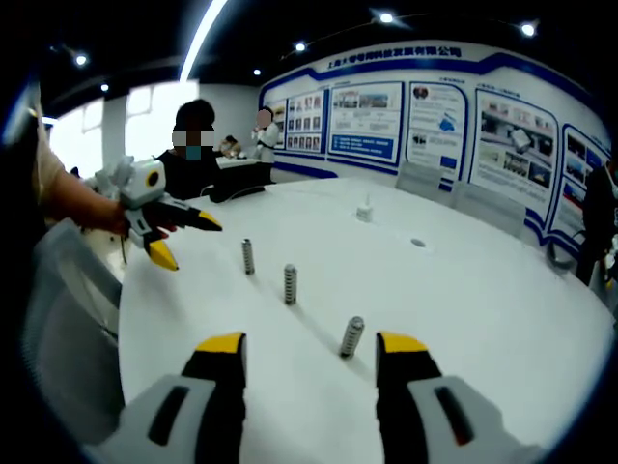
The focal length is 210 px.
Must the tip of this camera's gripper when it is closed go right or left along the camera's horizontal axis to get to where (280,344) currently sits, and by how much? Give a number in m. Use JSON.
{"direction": "left", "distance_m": 0.039}

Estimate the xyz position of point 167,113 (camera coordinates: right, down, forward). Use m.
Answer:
(-2.748, -2.379, 2.568)

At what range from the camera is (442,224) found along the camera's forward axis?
590 mm

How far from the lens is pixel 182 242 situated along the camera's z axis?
38.6 centimetres

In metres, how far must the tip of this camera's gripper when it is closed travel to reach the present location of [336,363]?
0.090

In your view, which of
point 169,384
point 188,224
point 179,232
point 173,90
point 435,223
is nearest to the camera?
point 169,384

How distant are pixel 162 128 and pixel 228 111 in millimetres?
1538

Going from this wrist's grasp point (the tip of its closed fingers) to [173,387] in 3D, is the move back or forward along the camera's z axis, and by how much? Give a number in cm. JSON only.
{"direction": "back", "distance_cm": 8.0}

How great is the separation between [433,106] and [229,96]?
13.274ft

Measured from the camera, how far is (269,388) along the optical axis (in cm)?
15.1

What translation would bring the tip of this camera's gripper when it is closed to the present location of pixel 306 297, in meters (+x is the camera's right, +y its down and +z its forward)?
(-0.012, 0.019, 0.148)

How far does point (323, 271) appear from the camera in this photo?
33.2 centimetres

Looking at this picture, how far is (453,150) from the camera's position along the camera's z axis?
1.512m

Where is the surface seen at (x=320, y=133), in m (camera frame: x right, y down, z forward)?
(0.122, -1.629, 2.863)

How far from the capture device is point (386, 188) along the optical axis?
1006mm

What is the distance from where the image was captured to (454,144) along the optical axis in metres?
1.482

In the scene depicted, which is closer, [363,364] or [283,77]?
[363,364]

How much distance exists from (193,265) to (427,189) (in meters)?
1.957

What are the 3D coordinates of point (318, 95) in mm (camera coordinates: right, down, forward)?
(94, -2271, 2638)

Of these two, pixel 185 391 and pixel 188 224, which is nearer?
pixel 185 391

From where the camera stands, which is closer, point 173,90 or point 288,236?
point 288,236

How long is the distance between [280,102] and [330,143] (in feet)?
5.758

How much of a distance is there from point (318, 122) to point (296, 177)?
1.137m

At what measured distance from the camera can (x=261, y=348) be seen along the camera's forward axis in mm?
193

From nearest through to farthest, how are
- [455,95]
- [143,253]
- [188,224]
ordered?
[188,224]
[143,253]
[455,95]

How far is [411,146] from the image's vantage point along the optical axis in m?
1.869

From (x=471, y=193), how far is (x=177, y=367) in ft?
3.745
